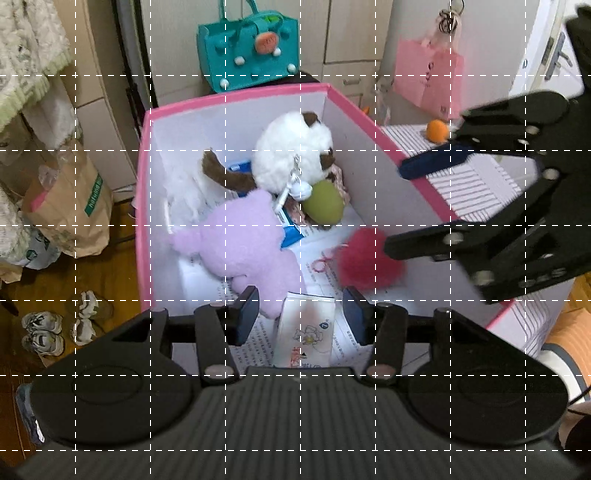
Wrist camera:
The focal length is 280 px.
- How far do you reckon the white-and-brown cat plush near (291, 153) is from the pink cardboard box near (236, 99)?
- Approximately 9 cm.
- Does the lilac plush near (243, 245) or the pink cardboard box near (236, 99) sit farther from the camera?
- The pink cardboard box.
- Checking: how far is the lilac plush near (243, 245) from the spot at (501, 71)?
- Approximately 100 cm.
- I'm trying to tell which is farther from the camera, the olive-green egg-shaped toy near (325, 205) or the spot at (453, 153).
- The olive-green egg-shaped toy near (325, 205).
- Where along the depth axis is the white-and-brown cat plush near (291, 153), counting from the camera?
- Approximately 24 cm.
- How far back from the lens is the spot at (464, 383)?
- Approximately 5 cm.
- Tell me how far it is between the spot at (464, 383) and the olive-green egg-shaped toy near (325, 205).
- Approximately 23 cm.
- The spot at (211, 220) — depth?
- Approximately 22 cm.
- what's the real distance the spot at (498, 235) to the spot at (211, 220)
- Approximately 20 cm.
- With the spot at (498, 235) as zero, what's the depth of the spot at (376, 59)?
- Approximately 101 cm.
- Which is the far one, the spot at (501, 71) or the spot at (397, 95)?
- The spot at (397, 95).
